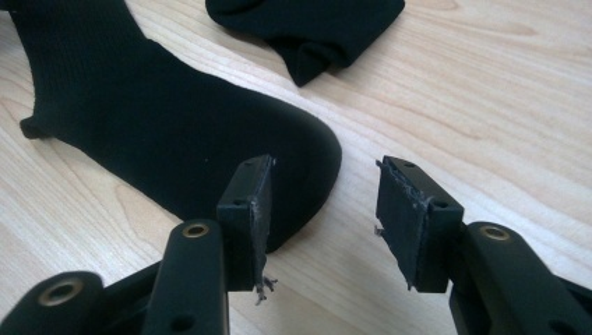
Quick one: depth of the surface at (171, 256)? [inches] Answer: 2.4
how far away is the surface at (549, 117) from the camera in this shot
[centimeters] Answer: 16.7
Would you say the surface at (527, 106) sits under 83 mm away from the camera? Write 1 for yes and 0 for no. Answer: 0
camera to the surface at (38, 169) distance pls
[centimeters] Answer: 16.8
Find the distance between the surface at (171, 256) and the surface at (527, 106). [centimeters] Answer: 19.8
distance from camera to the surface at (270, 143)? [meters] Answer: 0.162
